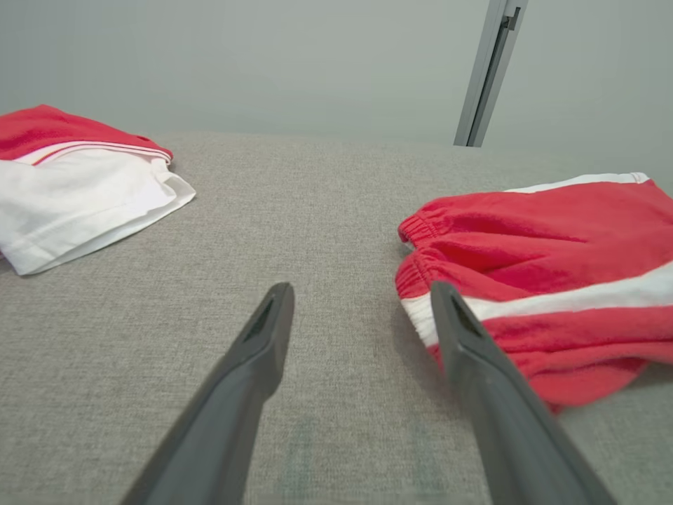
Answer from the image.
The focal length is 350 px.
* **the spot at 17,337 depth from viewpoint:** 0.175 meters
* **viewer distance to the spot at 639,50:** 0.546 meters
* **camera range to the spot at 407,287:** 0.165 meters
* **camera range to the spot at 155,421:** 0.147 meters
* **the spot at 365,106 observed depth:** 0.622 meters
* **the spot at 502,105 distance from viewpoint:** 0.625 meters
